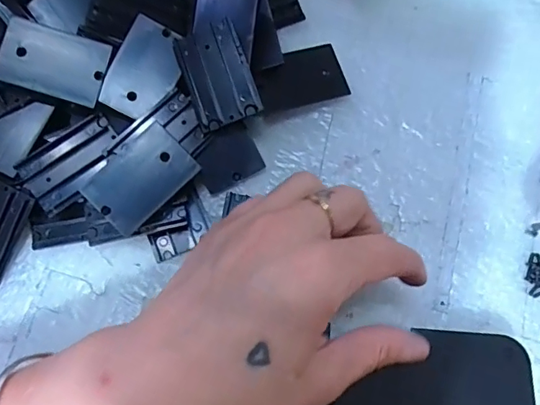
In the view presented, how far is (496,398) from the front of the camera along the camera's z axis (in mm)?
238

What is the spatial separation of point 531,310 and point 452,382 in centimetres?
7.1

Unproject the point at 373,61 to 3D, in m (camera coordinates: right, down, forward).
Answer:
(0.065, -0.089, 0.309)

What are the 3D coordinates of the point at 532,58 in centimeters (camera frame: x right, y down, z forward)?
(16.6, -9.1, 30.9)

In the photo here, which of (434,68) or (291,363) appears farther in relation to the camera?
(434,68)

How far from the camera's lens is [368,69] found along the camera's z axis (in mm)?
307

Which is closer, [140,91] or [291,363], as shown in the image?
[291,363]

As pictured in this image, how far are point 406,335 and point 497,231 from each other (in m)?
0.11

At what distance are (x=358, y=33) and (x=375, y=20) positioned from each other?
1.5cm

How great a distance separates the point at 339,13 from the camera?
12.53 inches

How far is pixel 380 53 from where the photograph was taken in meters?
0.31

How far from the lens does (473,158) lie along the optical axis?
0.29 meters

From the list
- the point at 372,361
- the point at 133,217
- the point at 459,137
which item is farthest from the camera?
the point at 459,137

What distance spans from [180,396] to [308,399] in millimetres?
48

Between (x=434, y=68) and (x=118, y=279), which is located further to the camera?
(x=434, y=68)

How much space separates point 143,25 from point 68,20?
4.1 centimetres

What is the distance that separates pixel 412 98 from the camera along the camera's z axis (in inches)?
11.88

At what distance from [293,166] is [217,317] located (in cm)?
13.9

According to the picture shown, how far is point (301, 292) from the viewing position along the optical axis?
169 millimetres

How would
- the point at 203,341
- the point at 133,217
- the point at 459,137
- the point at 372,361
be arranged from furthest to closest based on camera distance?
the point at 459,137
the point at 133,217
the point at 372,361
the point at 203,341

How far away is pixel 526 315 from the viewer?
27.0 cm

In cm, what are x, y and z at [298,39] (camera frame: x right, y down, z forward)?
(1.8, -10.3, 30.9)

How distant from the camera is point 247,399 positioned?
6.56 inches
